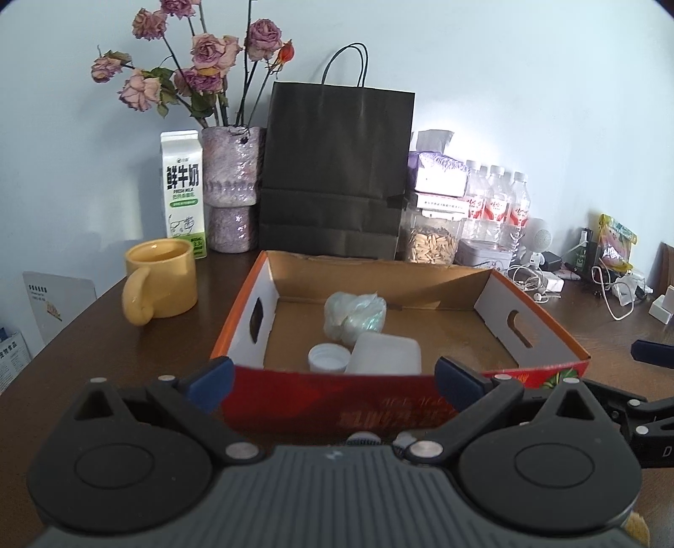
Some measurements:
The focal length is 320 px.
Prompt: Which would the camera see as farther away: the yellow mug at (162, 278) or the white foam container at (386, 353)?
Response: yellow mug

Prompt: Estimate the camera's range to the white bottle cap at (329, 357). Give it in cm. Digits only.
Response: 28.7

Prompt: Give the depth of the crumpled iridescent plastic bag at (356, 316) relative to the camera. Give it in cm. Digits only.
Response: 31.3

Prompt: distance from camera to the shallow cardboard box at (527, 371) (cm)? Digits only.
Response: 20.9

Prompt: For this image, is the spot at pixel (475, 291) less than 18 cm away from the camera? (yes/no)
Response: no

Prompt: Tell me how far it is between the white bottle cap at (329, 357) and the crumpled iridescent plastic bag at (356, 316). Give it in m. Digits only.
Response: 0.052

